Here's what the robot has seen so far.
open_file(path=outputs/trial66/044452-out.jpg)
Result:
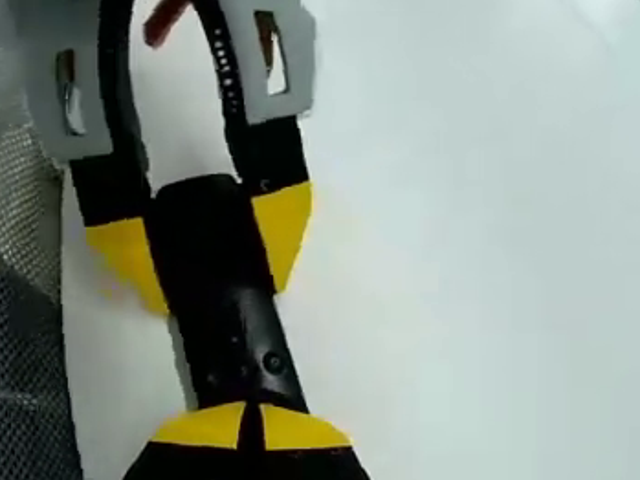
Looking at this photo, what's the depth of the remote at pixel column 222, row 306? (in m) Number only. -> 0.138
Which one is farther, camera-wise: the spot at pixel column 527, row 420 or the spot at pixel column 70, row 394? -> spot at pixel column 527, row 420
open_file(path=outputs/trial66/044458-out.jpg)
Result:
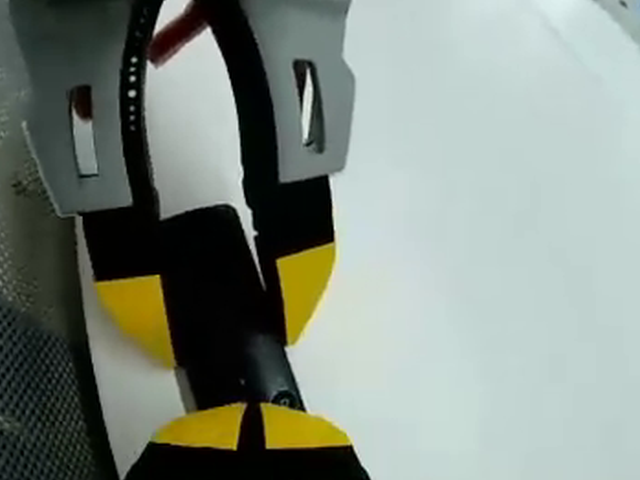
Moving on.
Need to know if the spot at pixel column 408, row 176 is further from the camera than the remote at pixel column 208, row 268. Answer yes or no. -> Yes
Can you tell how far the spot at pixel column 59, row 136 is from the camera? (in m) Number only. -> 0.076
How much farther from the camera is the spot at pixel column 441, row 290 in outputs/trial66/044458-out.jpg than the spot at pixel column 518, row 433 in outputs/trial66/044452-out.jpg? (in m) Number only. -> 0.038
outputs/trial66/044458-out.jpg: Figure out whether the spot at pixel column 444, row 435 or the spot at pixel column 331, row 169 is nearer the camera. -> spot at pixel column 331, row 169
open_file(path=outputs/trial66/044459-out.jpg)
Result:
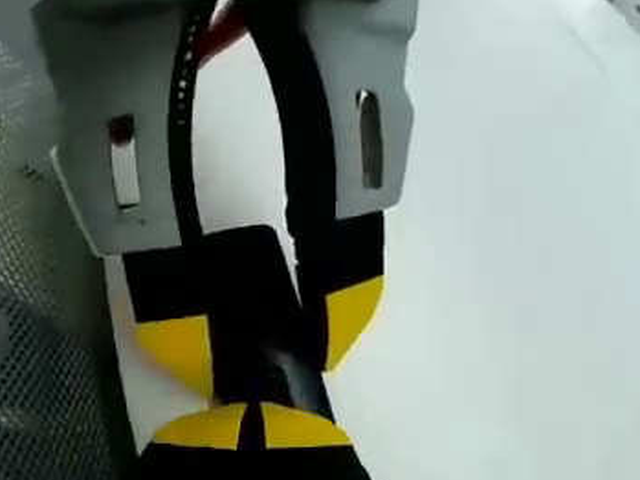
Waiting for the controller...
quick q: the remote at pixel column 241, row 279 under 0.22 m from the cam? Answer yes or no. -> Yes
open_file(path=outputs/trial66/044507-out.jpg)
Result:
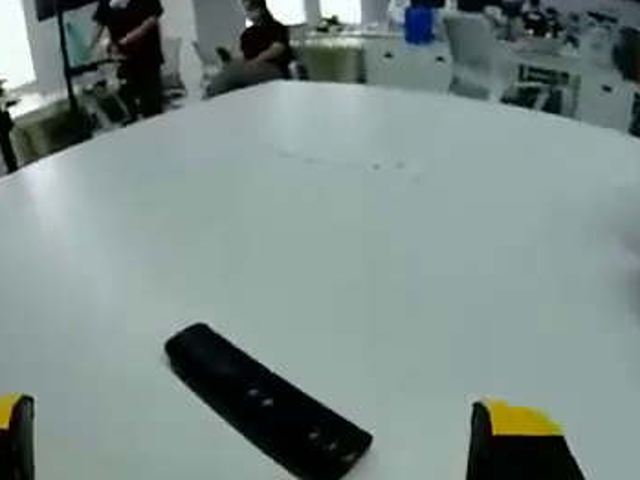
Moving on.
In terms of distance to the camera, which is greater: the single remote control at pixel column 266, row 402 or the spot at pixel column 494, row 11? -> spot at pixel column 494, row 11
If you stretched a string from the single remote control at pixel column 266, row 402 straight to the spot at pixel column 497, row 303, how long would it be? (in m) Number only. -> 0.194
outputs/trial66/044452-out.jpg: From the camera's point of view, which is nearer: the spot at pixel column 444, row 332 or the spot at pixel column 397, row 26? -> spot at pixel column 444, row 332
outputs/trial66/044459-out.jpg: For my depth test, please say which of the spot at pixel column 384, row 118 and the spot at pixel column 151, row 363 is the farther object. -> spot at pixel column 151, row 363
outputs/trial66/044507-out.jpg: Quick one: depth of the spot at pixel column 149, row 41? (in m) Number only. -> 2.160
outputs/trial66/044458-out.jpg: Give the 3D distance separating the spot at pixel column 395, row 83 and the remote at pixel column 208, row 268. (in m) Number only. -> 0.183
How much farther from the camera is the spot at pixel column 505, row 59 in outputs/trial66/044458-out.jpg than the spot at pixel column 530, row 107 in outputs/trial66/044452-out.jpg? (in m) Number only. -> 0.074
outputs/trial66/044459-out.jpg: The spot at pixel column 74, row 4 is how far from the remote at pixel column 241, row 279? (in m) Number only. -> 0.106
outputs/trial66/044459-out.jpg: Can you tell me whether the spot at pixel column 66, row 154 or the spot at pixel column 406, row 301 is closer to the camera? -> spot at pixel column 66, row 154
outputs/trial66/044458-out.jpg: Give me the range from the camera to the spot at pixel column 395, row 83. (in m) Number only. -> 0.245
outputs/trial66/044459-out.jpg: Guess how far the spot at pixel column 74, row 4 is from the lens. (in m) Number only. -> 0.052
